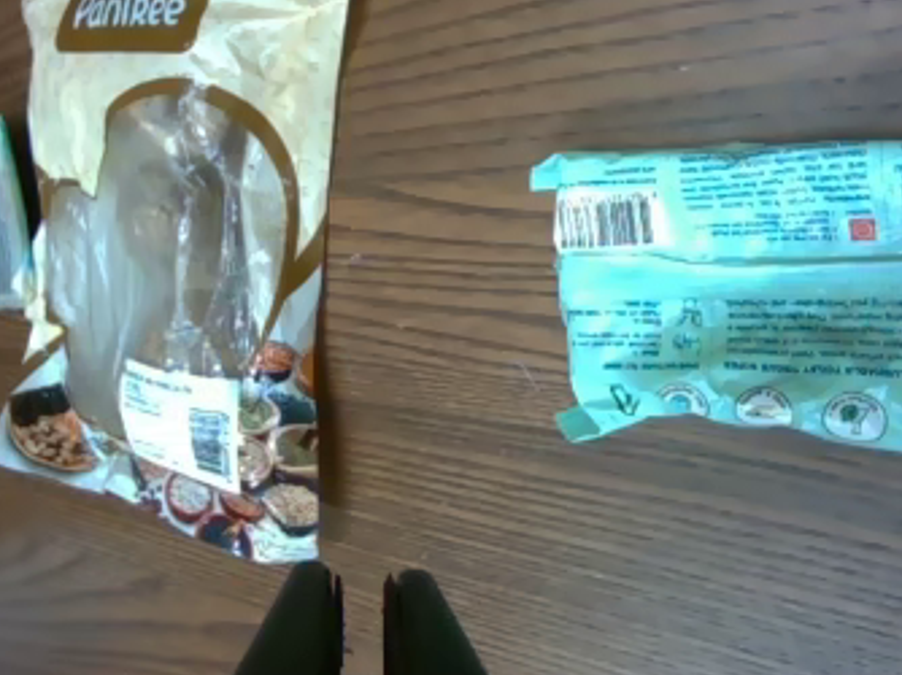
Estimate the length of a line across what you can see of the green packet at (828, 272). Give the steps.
Real size ≈ 6.5 cm
Edges: (823, 435), (833, 144)
Size in the image = √((833 - 823)² + (435 - 144)²) = 291 px
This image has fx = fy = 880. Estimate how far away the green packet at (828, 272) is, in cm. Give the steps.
Distance from the camera = focal length · real size / size in the image = 880 · 6.5 / 291 = 19.7 cm
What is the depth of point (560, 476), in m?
0.264
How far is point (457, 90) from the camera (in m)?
0.260
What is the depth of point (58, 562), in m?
0.402
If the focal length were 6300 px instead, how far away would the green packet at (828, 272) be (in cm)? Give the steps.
Distance from the camera = focal length · real size / size in the image = 6300 · 6.5 / 291 = 140.7 cm
